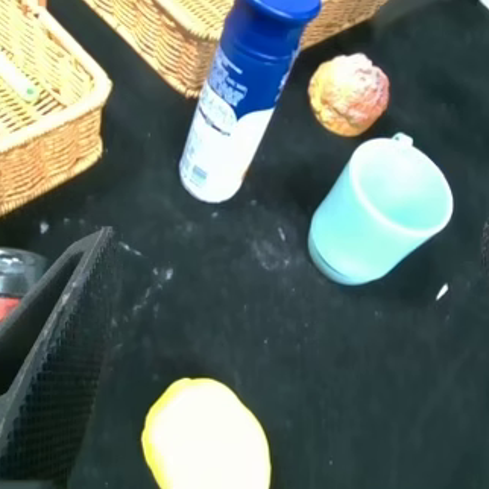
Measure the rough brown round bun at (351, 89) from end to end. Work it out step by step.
Physical size ≈ 7.3 cm
Opposite edges: (318, 123), (375, 66)
Apparent size = √((375 − 318)² + (123 − 66)²) = 81 px
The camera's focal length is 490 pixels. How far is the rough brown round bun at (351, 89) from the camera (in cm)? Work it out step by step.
Distance from the camera = focal length × physical size ÷ apparent size = 490 × 7.3 ÷ 81 = 44.2 cm
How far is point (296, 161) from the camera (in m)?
0.447
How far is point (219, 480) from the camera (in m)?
0.246
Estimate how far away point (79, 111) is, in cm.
31.6
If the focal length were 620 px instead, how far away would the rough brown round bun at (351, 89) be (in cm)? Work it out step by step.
Distance from the camera = focal length × physical size ÷ apparent size = 620 × 7.3 ÷ 81 = 55.9 cm
